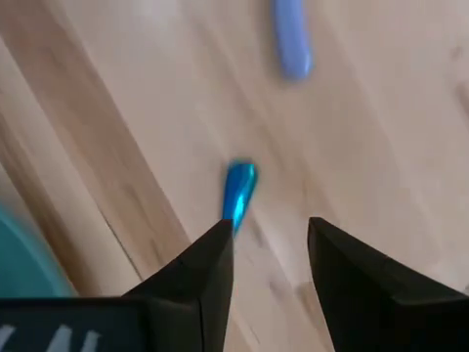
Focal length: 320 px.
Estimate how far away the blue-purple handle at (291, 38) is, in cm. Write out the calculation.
Actual size ≈ 1.7 cm
Edges: (278, 41), (308, 36)
Size in pixels = √((308 − 278)² + (41 − 36)²) = 30 px
Depth = focal length × actual size ÷ size in pixels = 320 × 1.7 ÷ 30 = 18.1 cm
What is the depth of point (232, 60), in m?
0.186
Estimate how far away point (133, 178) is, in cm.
19.9
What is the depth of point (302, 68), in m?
0.180
